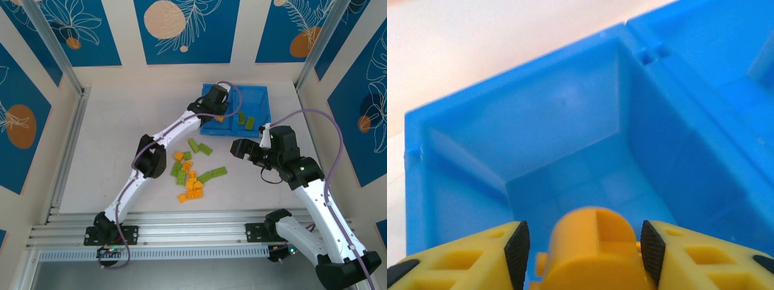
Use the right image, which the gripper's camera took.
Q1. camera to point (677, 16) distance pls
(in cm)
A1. 15.4 centimeters from the camera.

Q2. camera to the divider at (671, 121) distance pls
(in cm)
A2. 13.1 centimeters from the camera.

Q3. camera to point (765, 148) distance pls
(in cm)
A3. 10.1 centimeters from the camera.

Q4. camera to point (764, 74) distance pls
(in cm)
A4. 23.3 centimeters from the camera.

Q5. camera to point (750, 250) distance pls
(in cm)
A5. 6.6 centimeters from the camera.

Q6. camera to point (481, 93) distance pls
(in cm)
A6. 14.3 centimeters from the camera.

